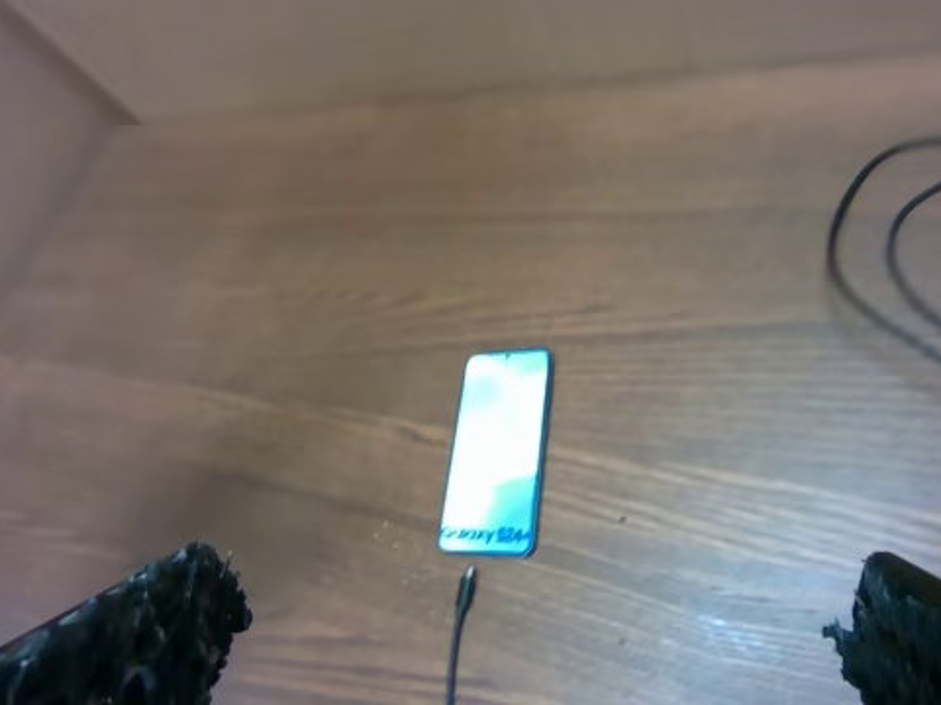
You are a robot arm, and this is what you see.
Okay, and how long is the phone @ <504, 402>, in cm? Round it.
16cm.
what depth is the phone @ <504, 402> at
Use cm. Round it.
50cm.
